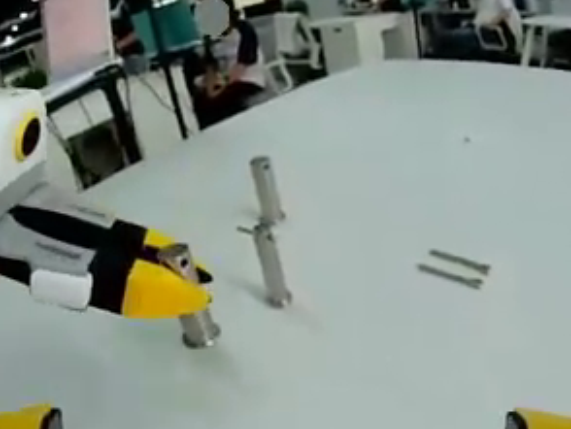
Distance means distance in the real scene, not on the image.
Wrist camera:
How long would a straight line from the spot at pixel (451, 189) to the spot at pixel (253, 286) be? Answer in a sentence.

Measured point to point, the spot at pixel (451, 189) and the spot at pixel (253, 286) are 22.4 centimetres apart.

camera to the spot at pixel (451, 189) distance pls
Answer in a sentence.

By my estimate, the spot at pixel (451, 189) is 39.4 centimetres from the camera.

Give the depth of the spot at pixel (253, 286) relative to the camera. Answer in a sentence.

The spot at pixel (253, 286) appears at a camera distance of 31.7 centimetres.

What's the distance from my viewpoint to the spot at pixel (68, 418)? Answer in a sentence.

The depth at the spot at pixel (68, 418) is 21.9 centimetres.

